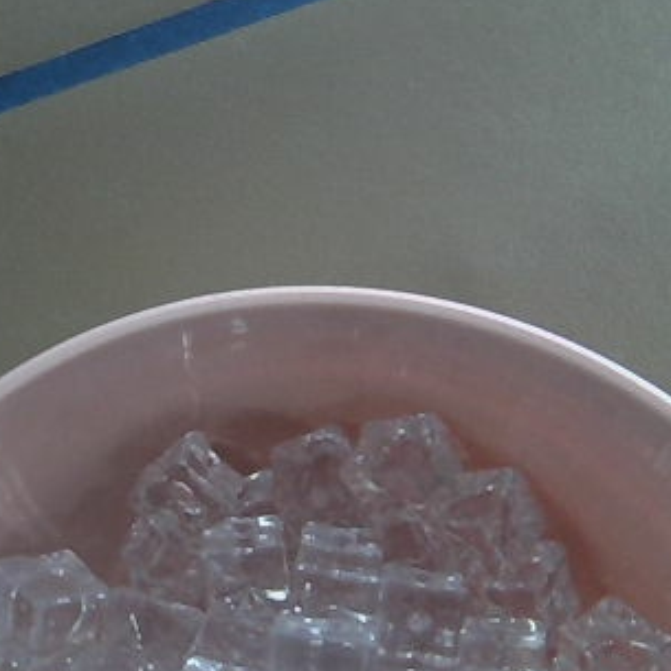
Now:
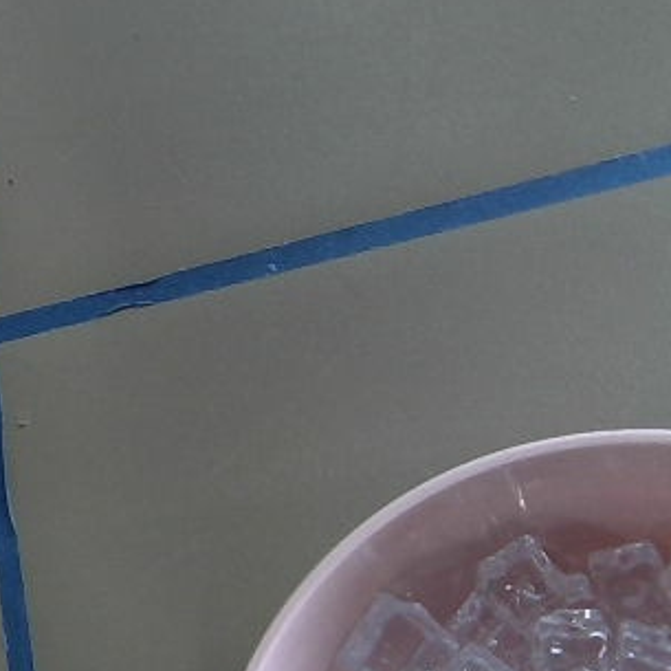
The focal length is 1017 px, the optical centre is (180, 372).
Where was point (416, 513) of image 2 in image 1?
out of view
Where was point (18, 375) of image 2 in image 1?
out of view
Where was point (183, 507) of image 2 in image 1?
out of view
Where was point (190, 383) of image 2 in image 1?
out of view
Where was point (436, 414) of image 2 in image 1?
[116, 295]
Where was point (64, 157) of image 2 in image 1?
out of view
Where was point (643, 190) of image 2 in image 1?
[341, 3]
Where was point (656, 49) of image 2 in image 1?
out of view
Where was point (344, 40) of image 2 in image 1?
out of view
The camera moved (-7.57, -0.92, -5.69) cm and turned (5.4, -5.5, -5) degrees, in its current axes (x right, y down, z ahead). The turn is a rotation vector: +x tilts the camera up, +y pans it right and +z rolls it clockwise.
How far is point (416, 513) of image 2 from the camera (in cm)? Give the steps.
In image 1: out of view, so can't triangulate
Estimated depth ≈ 24.5 cm
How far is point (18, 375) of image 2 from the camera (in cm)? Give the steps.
In image 1: out of view, so can't triangulate
Estimated depth ≈ 38.2 cm
